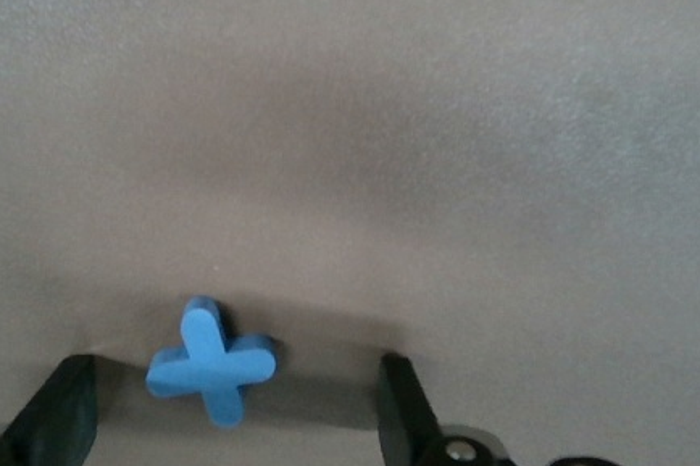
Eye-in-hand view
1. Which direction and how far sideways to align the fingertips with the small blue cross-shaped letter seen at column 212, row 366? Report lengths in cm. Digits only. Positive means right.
-0.4
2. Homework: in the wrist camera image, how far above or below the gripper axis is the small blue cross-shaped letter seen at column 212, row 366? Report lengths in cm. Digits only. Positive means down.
-2.0
